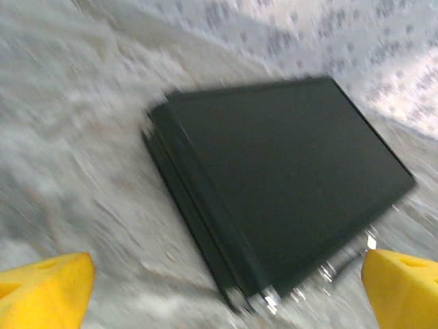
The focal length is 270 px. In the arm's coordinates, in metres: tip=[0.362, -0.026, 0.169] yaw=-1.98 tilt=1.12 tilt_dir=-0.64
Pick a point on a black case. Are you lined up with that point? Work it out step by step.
Black case: pixel (280, 178)
Going straight down, the gripper lands at: (144, 316)
Gap right in the picture ≈ 0.095 m
Gap up in the picture ≈ 0.111 m
Picture right, in the arm's axes = (cos(yaw), sin(yaw)) = (cos(-1.98), sin(-1.98)) = (-0.398, -0.917)
Picture up, in the arm's axes = (-sin(yaw), cos(yaw)) = (0.917, -0.398)
Move = gap right × picture right + gap up × picture up = 0.095 × (-0.398, -0.917) + 0.111 × (0.917, -0.398) = (0.064, -0.131) m
Goal = tip + move = (0.362, -0.026) + (0.064, -0.131) = (0.426, -0.157) m
Length of the move = √(0.064² + (-0.131)²) = 0.146 m
Lined up (within 0.02 m)? 0.146 ≥ 0.02, so no
